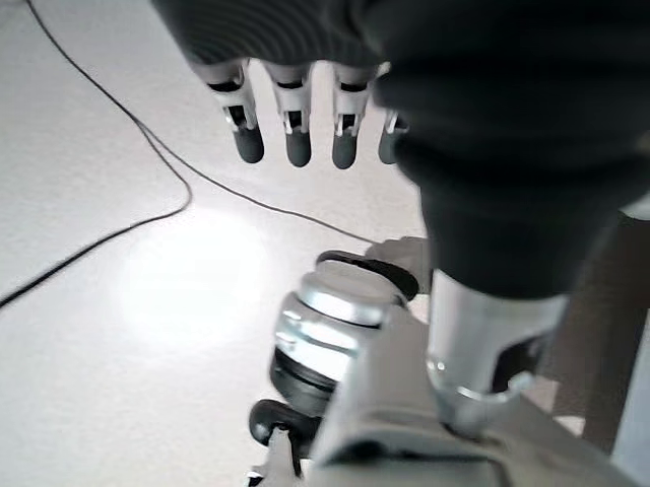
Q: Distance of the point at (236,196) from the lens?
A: 64.3 cm
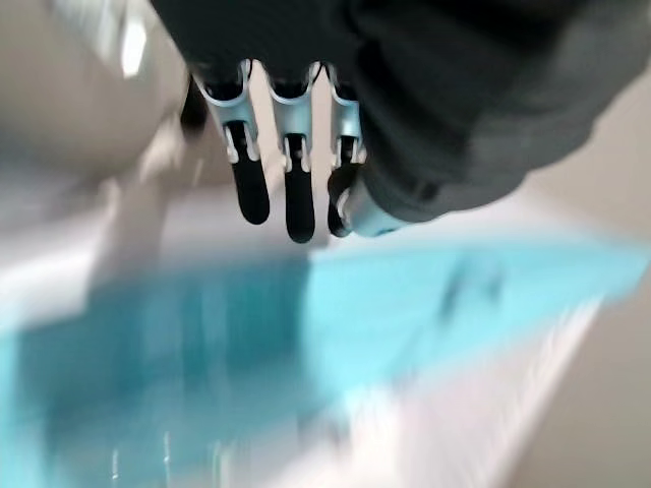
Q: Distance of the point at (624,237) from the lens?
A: 40.4 cm
